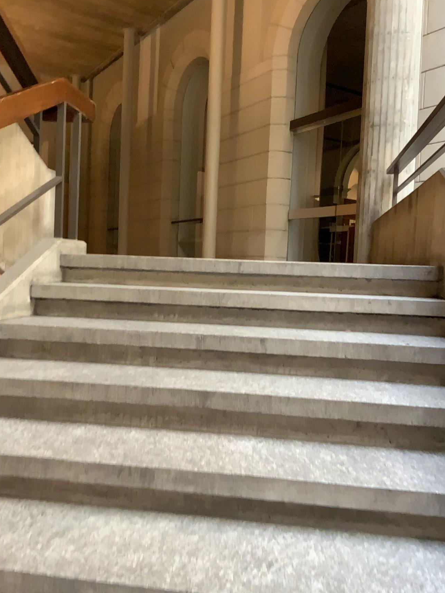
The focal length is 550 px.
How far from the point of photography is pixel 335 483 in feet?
4.99

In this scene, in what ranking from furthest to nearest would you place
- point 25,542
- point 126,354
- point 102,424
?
1. point 126,354
2. point 102,424
3. point 25,542

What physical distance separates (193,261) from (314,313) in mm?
746

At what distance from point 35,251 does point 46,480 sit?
1.53 meters

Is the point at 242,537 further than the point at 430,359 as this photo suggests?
No

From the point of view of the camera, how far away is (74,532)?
4.84ft

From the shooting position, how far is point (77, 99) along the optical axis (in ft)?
10.2

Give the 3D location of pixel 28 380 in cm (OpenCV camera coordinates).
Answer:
(-70, 30, 200)

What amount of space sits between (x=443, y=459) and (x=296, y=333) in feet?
2.46

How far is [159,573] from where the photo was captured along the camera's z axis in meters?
1.32

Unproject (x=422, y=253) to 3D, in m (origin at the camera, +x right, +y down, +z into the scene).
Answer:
(1.11, -0.24, 3.05)

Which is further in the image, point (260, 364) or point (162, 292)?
point (162, 292)

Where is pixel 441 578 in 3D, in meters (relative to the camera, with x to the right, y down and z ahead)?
(0.52, 0.67, 1.33)

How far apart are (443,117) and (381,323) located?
1703mm

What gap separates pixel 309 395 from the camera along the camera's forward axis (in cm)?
189

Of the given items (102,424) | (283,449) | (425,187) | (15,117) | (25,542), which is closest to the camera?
(25,542)

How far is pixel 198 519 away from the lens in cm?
157

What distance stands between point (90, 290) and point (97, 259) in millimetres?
321

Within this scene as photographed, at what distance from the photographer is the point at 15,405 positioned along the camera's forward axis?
6.64 feet

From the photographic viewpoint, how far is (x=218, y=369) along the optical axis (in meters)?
2.13

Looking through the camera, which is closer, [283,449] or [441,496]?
[441,496]

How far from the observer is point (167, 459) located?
1.66 m

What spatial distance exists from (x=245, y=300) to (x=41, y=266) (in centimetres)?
101
